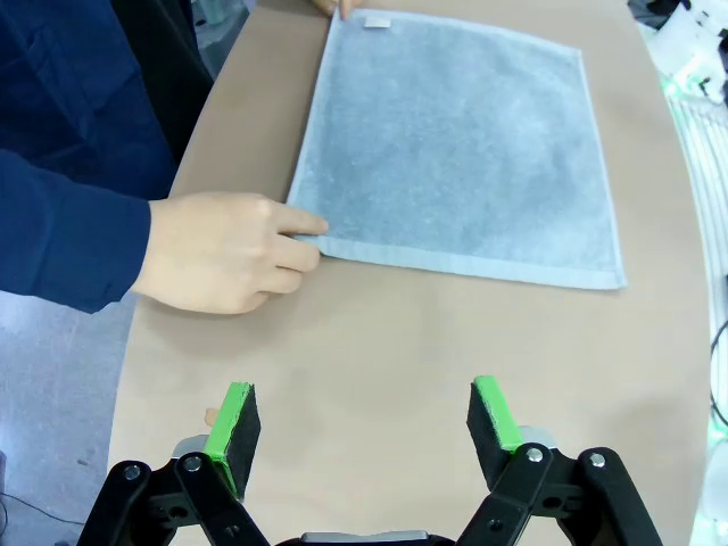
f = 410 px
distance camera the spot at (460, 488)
approximately 0.305 m
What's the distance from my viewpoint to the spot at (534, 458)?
approximately 0.091 m
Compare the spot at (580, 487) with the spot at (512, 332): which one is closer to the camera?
the spot at (580, 487)
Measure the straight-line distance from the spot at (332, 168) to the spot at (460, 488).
approximately 0.311 m
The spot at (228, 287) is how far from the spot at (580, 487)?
approximately 0.257 m
